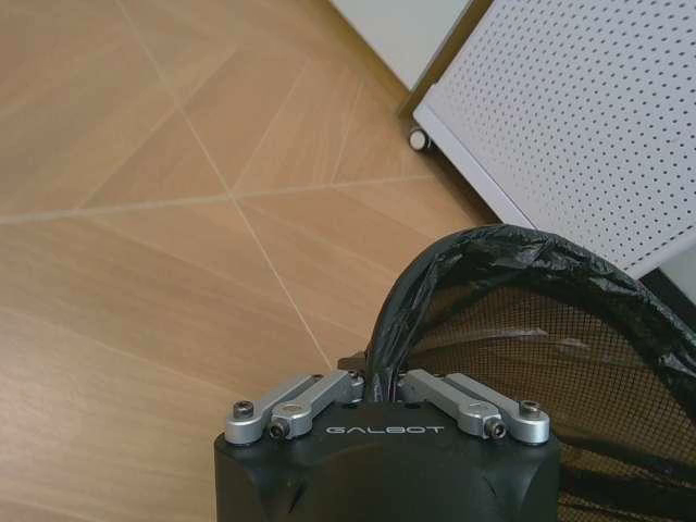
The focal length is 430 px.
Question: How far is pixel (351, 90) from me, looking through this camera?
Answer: I'd estimate 102.8 cm.

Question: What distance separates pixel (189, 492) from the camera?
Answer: Estimated at 39.2 cm.

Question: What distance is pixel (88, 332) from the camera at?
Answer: Roughly 43.3 cm from the viewpoint.

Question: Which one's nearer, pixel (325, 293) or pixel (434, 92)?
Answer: The nearer one is pixel (325, 293).

